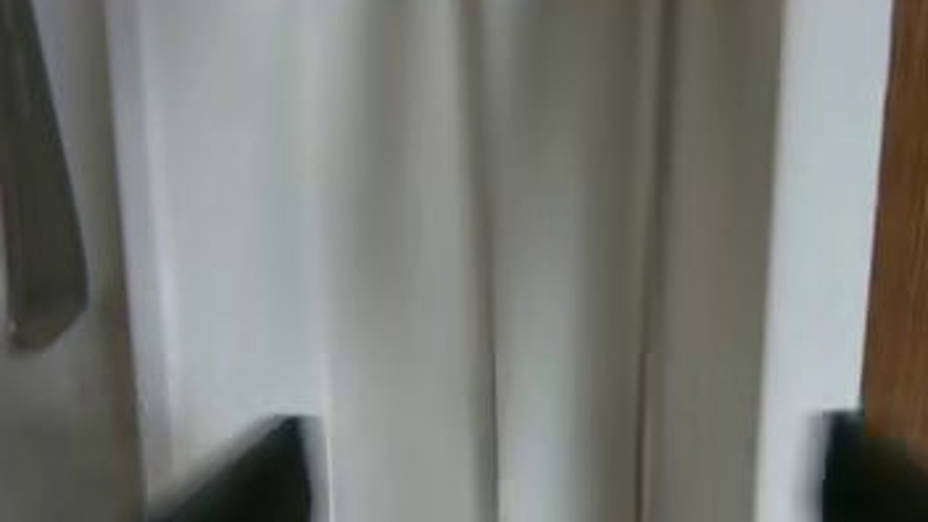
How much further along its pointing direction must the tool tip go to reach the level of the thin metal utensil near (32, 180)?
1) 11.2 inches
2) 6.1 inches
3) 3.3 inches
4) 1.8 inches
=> 3
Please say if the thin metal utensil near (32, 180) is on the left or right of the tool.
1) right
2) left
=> 2
